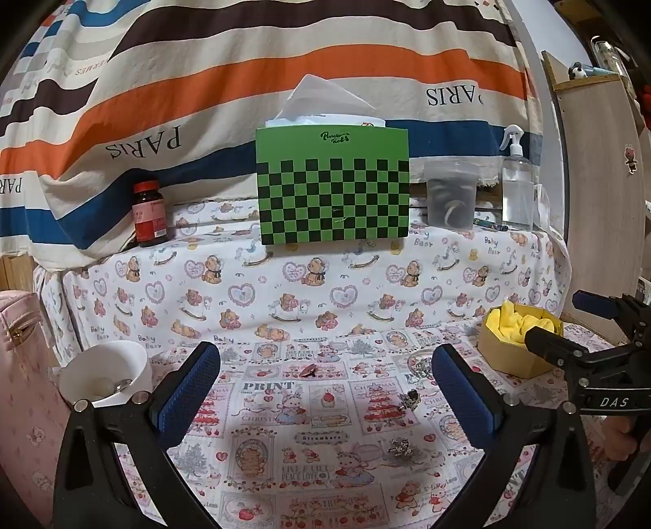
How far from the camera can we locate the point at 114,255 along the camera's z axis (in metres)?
0.28

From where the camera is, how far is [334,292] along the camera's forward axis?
322mm

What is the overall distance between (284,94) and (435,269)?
1.188ft

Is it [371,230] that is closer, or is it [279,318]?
[371,230]

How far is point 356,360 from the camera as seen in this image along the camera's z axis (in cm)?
28.7

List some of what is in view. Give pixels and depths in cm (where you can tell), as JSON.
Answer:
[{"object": "dark ring", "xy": [409, 399]}, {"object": "clear container", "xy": [449, 195]}, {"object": "white bowl", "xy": [106, 374]}, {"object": "green checkered tissue box", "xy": [332, 187], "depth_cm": 26.0}, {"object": "pink bag", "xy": [20, 346]}, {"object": "spray bottle", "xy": [517, 183], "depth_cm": 35.2}]

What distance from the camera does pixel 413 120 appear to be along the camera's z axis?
1.106 ft

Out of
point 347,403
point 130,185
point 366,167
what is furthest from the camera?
point 130,185

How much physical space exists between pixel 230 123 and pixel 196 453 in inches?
16.11

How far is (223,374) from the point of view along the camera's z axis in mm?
256

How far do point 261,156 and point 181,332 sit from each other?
267 mm

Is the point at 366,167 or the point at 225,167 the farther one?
the point at 225,167

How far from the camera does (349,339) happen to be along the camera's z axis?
33.1 centimetres

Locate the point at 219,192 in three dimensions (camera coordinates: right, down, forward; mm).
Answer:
(-181, -138, 394)

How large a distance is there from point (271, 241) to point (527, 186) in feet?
1.56

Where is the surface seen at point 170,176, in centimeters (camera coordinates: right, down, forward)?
(-24.5, -15.2, 32.4)

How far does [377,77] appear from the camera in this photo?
304 mm

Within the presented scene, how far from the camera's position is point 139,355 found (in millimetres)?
221
